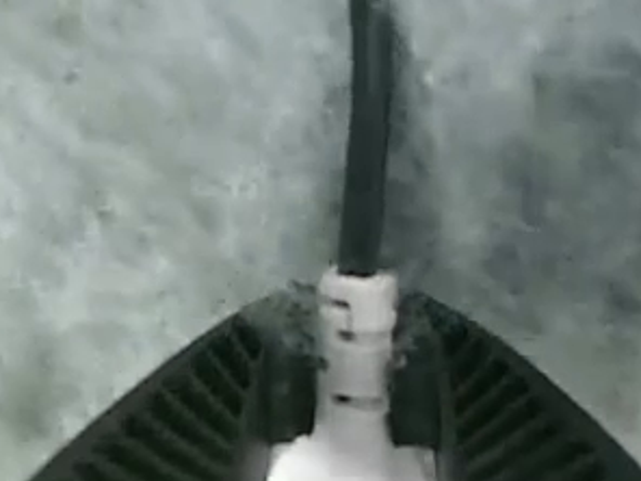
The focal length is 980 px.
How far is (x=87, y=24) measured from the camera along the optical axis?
126 mm

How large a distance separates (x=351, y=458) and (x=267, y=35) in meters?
0.05

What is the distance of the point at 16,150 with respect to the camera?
13.2 centimetres

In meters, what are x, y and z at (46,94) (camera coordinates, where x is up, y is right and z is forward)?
(0.019, -0.035, 0.129)

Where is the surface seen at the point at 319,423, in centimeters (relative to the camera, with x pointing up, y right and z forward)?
(-2.3, 0.0, 12.5)

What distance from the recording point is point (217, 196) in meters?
0.13

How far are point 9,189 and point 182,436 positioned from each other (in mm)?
49

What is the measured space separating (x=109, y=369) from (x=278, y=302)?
1.11 inches

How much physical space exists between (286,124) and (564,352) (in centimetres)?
4.8

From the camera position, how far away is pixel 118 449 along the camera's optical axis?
10.0cm

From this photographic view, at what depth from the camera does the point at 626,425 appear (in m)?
0.13

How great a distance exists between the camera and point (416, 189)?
127mm

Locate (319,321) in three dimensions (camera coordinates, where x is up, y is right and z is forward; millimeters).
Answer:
(-10, 0, 121)

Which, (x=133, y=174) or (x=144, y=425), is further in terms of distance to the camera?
(x=133, y=174)

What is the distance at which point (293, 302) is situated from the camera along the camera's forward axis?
12.7 centimetres

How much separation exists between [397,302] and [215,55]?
0.04m

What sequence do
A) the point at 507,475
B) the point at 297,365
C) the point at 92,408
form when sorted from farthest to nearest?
the point at 92,408, the point at 297,365, the point at 507,475

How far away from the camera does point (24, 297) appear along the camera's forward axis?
5.43 inches

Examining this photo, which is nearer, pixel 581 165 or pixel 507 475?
pixel 507 475

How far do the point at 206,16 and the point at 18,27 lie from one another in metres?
0.02

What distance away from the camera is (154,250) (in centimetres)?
13.4

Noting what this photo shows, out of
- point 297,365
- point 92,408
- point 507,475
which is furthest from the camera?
point 92,408

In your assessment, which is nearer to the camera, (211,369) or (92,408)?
(211,369)
